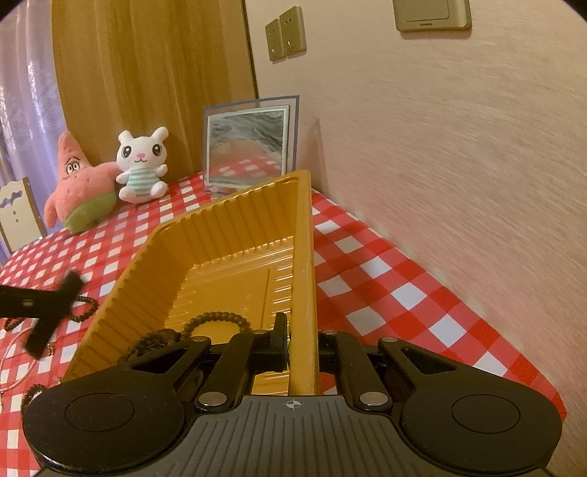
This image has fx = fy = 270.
pixel column 247, row 129-to-pixel column 169, row 110 depth gap: 5 inches
measured depth of pixel column 334, row 224: 15 inches
pixel column 486, row 82/pixel column 340, row 214 closer to camera: Pixel column 486, row 82
depth at pixel column 365, row 392: 2 inches
pixel column 209, row 120 z-depth: 18 inches
spatial distance pixel column 247, row 129 to pixel column 486, row 82: 15 inches
Euclidean distance pixel column 365, row 392 to pixel column 169, row 110: 28 inches
